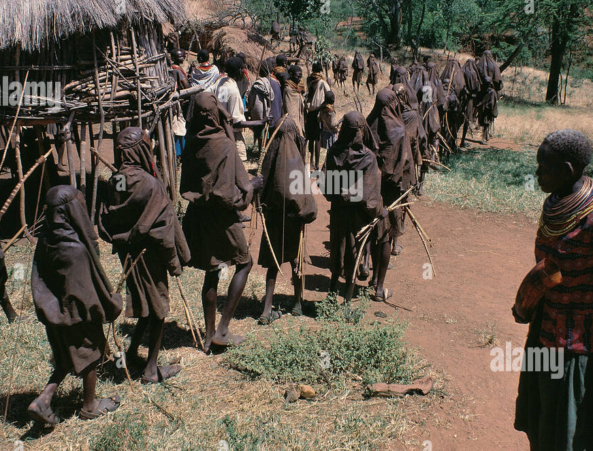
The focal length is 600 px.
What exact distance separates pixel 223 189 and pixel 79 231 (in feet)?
4.59

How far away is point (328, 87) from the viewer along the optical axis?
10289 mm

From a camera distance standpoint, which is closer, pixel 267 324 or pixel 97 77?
pixel 267 324

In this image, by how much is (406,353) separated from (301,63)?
49.4 ft

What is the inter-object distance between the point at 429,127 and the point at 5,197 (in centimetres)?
715

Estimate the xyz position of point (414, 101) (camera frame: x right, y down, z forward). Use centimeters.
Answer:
(172, -181, 861)

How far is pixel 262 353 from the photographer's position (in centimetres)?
478

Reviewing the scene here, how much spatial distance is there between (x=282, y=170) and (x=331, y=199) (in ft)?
2.23

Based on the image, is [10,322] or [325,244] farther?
[325,244]

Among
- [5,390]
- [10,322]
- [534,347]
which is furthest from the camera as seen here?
[10,322]

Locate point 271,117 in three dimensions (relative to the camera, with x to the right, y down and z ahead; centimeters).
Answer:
(-39, -174, 962)

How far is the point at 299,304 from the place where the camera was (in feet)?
19.1

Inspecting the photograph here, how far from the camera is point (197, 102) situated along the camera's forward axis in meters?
4.79

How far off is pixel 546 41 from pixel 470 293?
21.0m

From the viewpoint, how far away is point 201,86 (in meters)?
9.47

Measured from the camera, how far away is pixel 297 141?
539 centimetres

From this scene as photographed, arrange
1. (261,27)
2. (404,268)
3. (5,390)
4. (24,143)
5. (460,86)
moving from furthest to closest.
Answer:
(261,27)
(460,86)
(24,143)
(404,268)
(5,390)

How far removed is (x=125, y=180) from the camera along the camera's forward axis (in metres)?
4.11

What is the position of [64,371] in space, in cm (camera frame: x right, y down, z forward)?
(-147, 93, 389)

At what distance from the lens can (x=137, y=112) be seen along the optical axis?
8.25 m

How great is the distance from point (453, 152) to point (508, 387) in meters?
10.1

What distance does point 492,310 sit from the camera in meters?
5.99
